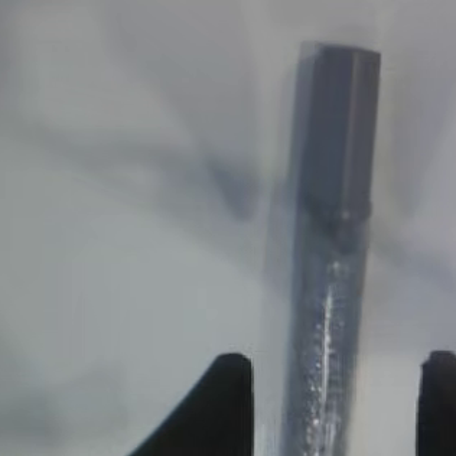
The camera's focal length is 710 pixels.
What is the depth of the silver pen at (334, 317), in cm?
15.3
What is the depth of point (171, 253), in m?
0.15
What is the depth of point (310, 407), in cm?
15.5
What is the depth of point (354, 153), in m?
0.14
